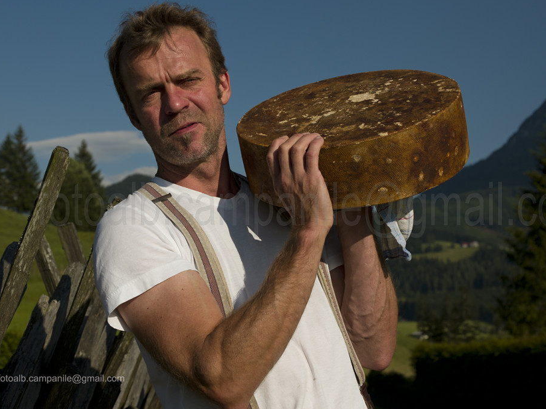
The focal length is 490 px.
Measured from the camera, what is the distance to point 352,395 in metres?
1.72

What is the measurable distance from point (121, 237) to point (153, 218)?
0.14 meters

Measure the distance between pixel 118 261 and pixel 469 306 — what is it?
67.7 meters

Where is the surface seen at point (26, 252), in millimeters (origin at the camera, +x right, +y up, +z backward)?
(-884, -171, -1769)

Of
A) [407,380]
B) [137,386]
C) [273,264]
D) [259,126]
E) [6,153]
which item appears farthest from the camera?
[6,153]

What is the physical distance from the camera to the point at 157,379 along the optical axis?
5.59ft

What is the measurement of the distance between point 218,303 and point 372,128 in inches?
31.1

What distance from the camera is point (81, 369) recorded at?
2849 mm

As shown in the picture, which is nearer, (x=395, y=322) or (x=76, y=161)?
(x=395, y=322)

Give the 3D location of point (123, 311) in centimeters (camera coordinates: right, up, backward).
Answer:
(-46, -33, -151)

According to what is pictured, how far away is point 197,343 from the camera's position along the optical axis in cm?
141

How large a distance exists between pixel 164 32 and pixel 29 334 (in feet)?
5.81

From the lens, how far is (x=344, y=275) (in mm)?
2118

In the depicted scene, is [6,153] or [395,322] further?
[6,153]

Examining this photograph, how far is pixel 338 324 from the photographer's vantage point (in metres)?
1.85

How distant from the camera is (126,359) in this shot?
10.4 feet

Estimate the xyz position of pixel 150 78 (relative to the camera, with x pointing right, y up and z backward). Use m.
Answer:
(-0.48, 0.50, -1.94)

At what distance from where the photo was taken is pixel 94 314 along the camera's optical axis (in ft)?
9.99

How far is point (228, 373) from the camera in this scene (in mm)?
1375

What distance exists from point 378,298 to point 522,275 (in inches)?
1123

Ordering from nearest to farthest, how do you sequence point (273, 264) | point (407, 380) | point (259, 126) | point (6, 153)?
1. point (273, 264)
2. point (259, 126)
3. point (407, 380)
4. point (6, 153)

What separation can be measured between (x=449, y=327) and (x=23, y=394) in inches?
2183

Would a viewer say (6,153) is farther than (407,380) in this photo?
Yes
